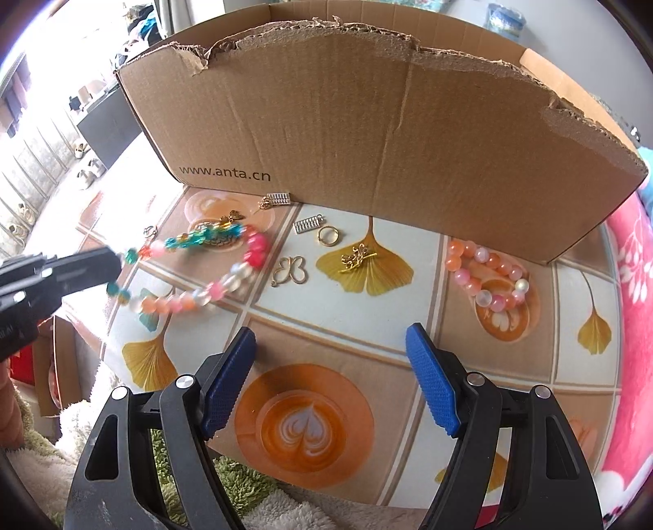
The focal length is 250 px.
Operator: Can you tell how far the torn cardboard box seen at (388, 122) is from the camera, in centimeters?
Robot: Approximately 8.7 cm.
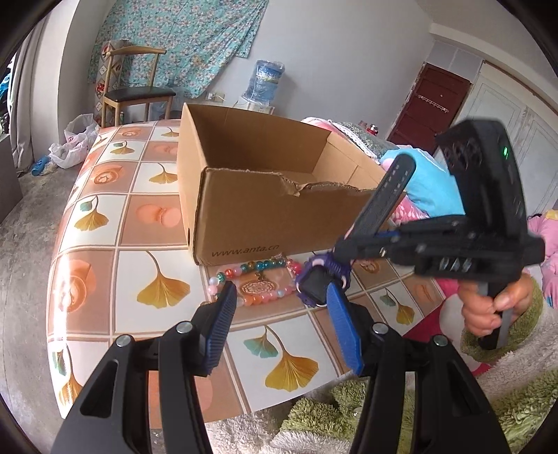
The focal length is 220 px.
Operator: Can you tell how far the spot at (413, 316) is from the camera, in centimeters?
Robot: Approximately 25.8 cm.
